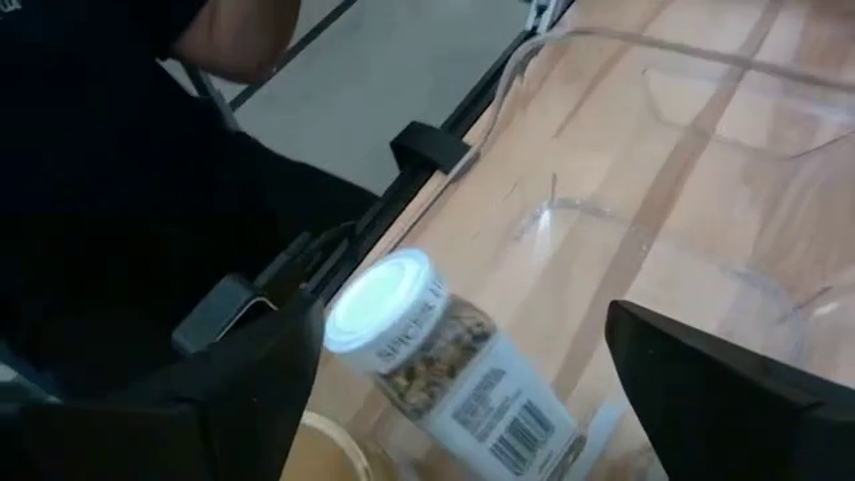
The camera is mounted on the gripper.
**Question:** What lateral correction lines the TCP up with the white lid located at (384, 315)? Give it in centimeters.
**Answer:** 2.3 centimeters to the left

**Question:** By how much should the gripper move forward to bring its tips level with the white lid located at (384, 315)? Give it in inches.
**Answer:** ~0.4 inches

